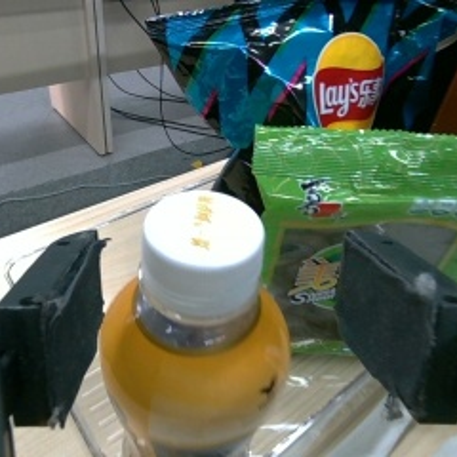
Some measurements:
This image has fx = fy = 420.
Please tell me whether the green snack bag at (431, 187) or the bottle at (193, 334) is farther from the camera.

The green snack bag is further away.

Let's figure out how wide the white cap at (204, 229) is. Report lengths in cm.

About 3 cm.

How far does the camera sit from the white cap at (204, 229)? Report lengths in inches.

Close to 4 in.

